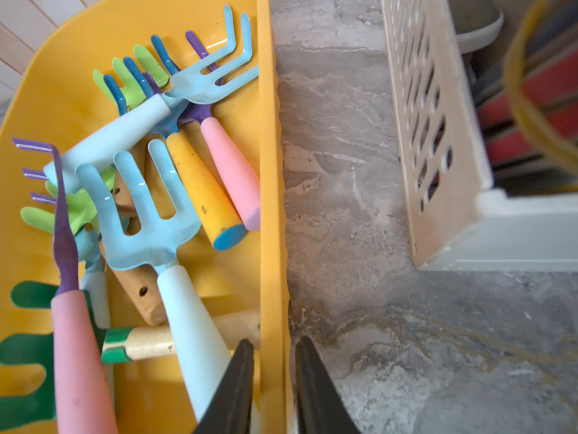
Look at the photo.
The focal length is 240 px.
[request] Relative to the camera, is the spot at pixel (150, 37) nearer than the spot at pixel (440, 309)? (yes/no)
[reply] no
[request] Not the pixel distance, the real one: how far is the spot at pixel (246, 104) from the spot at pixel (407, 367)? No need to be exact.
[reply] They're about 213 millimetres apart.
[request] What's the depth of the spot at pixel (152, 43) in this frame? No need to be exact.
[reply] 229 millimetres or so.
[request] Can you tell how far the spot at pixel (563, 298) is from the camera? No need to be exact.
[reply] Roughly 124 millimetres from the viewpoint.
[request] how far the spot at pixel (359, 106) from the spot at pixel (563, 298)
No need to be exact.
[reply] My estimate is 153 millimetres.
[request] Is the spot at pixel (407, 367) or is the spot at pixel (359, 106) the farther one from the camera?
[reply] The spot at pixel (359, 106) is further.
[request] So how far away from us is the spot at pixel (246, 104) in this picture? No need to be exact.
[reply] I'd say 216 millimetres.
